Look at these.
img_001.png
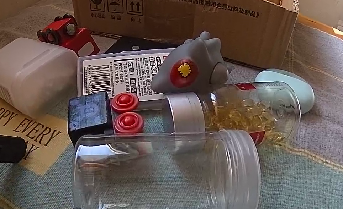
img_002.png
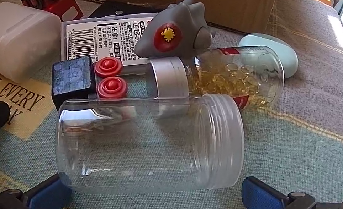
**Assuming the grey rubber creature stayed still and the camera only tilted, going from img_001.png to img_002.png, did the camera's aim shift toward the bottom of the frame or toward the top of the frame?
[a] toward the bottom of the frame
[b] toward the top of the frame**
a

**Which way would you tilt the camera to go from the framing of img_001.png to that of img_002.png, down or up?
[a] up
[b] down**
b

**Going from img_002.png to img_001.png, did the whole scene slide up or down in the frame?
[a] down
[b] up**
a

